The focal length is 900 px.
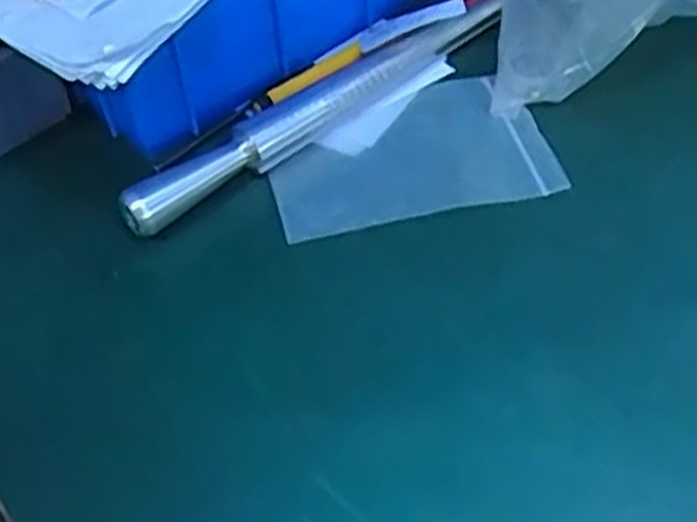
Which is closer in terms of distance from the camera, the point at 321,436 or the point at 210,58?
the point at 321,436

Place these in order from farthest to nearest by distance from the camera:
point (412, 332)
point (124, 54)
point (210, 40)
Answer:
point (210, 40), point (412, 332), point (124, 54)

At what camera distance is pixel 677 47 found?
1.429 ft

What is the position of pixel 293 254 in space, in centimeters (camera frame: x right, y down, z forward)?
(-2.3, -0.3, 37.5)

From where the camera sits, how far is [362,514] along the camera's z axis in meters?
0.306

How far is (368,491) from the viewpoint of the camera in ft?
1.019

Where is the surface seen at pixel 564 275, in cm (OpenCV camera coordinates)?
(8.6, 0.6, 36.6)

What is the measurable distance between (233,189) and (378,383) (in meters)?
0.118

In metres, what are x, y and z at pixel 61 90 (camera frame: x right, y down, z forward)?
(-0.135, -0.080, 0.419)

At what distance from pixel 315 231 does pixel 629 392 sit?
5.45 inches

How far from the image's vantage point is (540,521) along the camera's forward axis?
0.307 m

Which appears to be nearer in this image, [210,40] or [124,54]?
[124,54]

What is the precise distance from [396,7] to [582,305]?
192mm

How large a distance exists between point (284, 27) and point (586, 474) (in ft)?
0.775

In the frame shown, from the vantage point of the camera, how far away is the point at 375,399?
1.081ft

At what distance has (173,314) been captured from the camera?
0.373 meters

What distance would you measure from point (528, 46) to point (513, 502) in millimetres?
217

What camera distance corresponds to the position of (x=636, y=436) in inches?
12.77

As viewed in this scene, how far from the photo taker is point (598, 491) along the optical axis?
0.312m

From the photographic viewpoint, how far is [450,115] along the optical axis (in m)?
0.420

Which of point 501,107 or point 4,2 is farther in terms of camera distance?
point 501,107

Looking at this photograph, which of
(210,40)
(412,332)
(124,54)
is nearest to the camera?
(124,54)

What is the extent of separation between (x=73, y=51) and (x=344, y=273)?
0.135 meters
